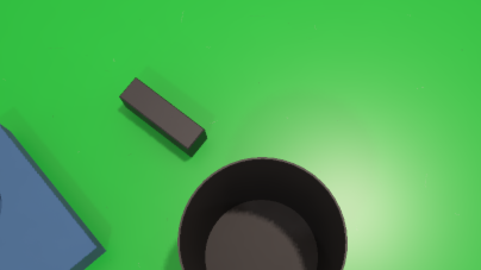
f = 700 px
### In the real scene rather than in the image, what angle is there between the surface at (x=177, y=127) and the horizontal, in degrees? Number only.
0

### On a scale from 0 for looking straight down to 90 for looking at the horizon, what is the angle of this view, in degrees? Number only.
14

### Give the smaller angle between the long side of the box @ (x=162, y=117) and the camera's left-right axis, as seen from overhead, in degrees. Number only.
38

